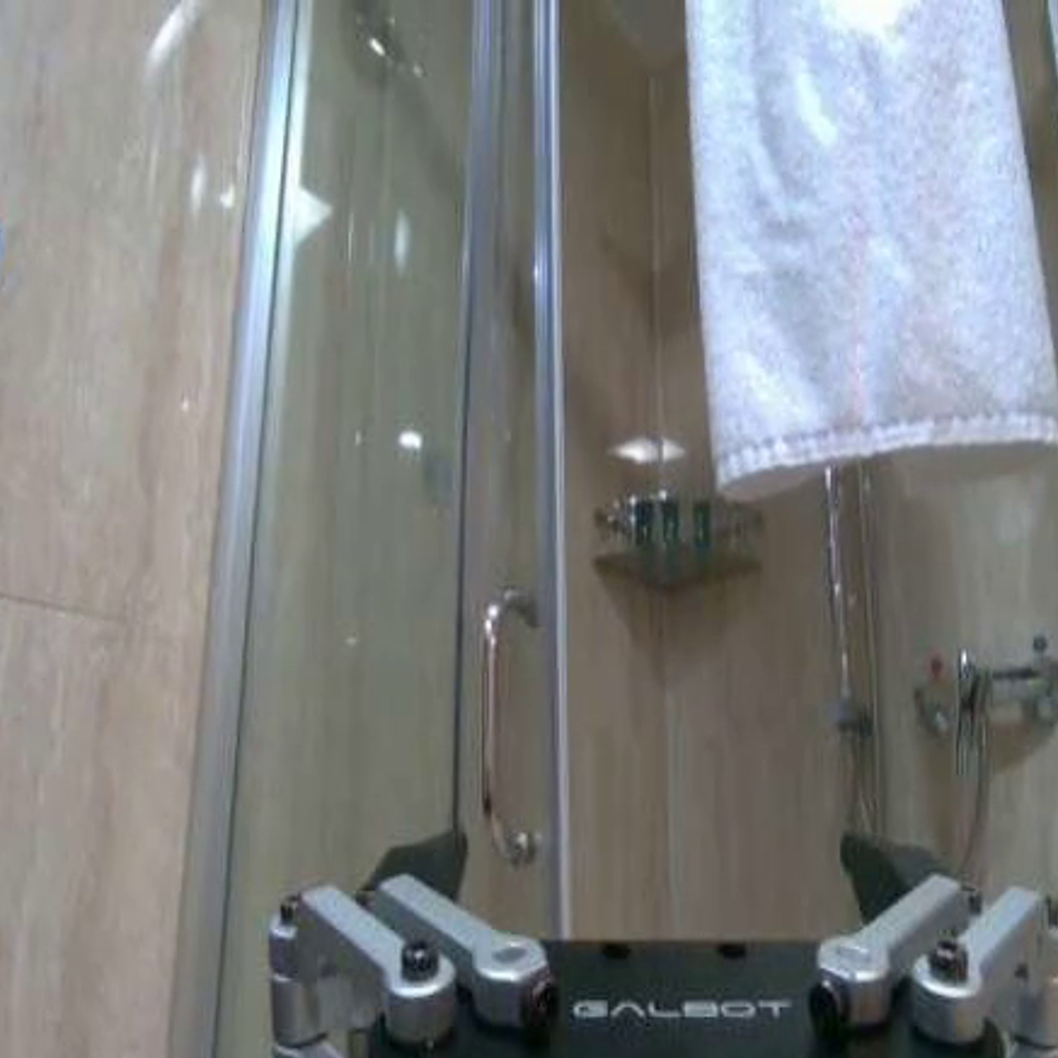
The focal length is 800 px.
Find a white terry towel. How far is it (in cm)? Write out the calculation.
Position in the image: (875, 308)
Endpoints: (699, 251), (1032, 225)
Size in pixels = √((1032 - 699)² + (251 - 225)²) = 334 px
Actual size ≈ 20.8 cm
Depth = focal length × actual size / size in pixels = 800 × 20.8 / 334 = 49.8 cm
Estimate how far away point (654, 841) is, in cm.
138.7
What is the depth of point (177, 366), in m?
0.846
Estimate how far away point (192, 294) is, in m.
0.871
